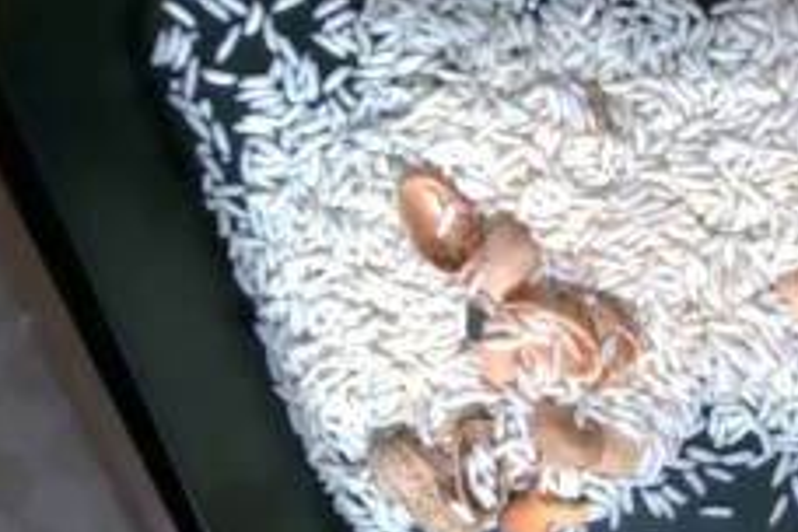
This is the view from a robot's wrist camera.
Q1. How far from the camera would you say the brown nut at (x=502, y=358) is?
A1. around 0.210 m

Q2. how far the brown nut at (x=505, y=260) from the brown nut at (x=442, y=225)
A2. around 0.013 m

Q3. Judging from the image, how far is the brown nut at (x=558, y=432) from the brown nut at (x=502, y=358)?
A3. around 0.018 m

